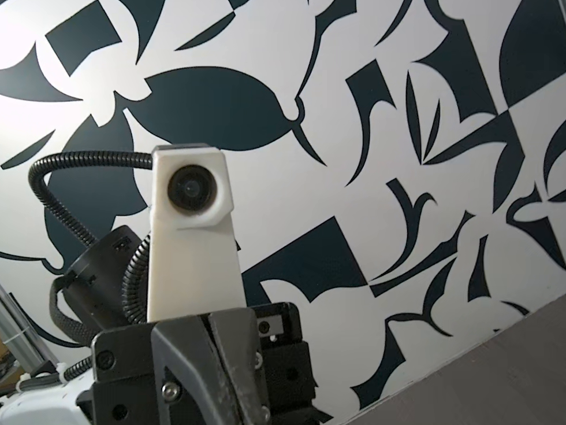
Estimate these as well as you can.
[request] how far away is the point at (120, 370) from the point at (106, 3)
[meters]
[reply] Around 0.580 meters
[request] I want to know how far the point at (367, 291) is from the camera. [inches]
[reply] Around 27.5 inches
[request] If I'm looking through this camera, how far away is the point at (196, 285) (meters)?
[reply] Around 0.182 meters
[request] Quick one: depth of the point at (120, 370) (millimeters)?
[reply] Around 157 millimeters
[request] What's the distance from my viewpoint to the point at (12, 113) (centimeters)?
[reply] Around 58.1 centimeters
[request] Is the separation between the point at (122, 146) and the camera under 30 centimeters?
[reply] No
